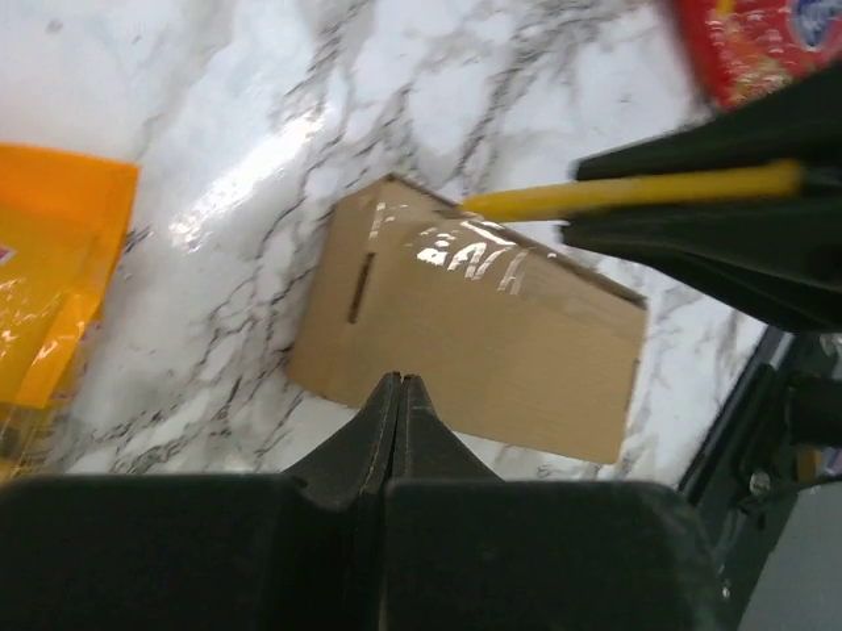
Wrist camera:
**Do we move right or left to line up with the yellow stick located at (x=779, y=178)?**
My answer: right.

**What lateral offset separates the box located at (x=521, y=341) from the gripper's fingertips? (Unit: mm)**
Approximately 53 mm to the right.

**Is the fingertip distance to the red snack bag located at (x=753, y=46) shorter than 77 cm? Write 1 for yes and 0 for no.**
1

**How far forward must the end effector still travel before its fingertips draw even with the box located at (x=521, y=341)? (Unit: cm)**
Still 7 cm.

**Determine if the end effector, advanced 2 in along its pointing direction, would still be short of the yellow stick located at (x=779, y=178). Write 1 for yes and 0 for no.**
0

